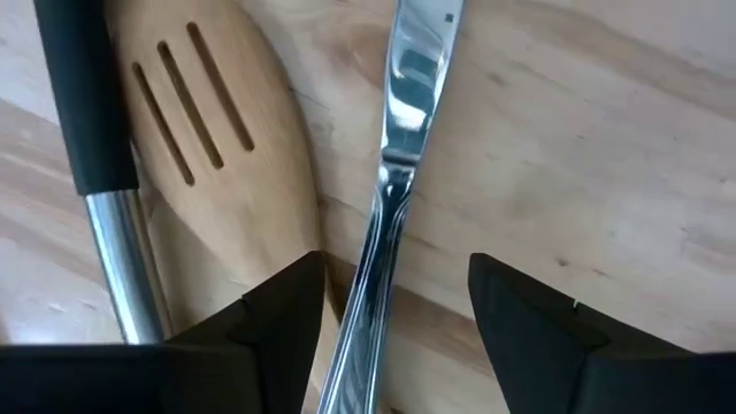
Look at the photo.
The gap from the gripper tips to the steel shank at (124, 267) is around 4 inches.
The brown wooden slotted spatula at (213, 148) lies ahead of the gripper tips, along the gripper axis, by 1 inch.
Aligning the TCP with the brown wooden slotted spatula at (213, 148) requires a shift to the left.
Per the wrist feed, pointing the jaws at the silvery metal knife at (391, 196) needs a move up.
